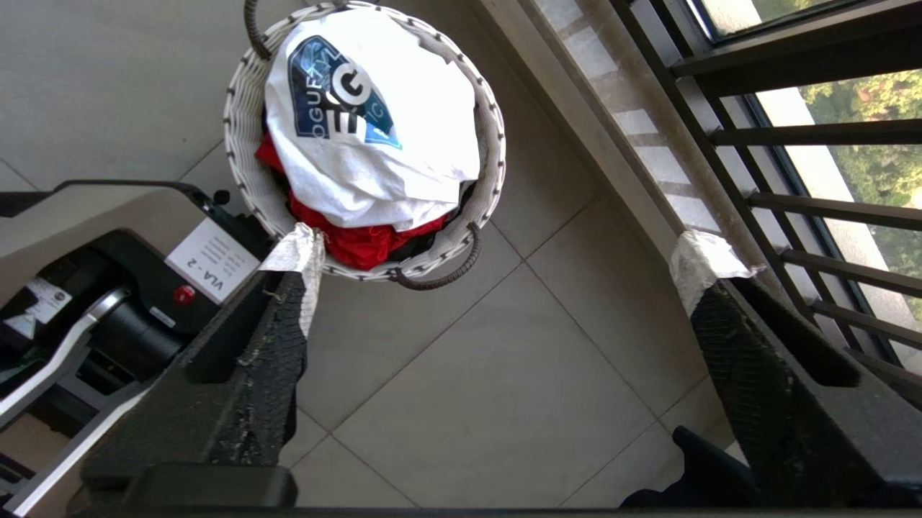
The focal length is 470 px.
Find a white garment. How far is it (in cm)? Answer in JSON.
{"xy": [369, 101], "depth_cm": 60.3}
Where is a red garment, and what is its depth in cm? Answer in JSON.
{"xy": [363, 245], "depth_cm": 70.3}
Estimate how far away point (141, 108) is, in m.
1.023
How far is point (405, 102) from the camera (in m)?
0.626
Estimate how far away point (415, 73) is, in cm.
64.5
